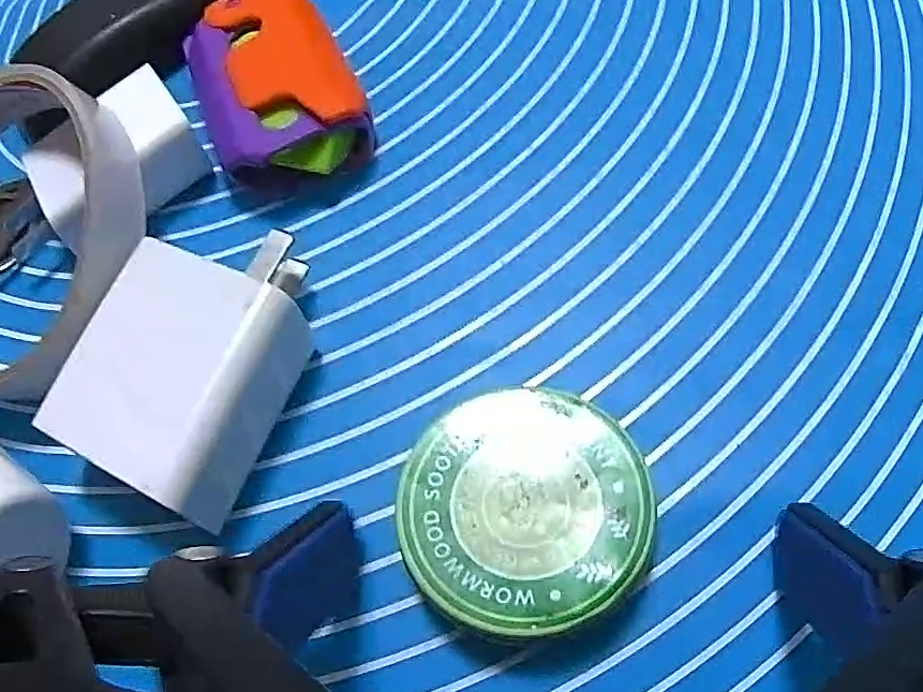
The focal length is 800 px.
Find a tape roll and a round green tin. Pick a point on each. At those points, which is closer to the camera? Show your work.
Tape roll: pixel (13, 232), depth: about 19.2 cm
Round green tin: pixel (526, 511), depth: about 14.7 cm
Comparison: 14.7 < 19.2
Closer to the camera: round green tin
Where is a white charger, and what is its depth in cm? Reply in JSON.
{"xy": [187, 383], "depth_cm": 14.8}
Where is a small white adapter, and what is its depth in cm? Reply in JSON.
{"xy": [152, 136], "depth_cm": 18.4}
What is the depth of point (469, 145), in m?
0.209
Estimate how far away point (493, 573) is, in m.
0.142
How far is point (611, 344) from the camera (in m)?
0.184
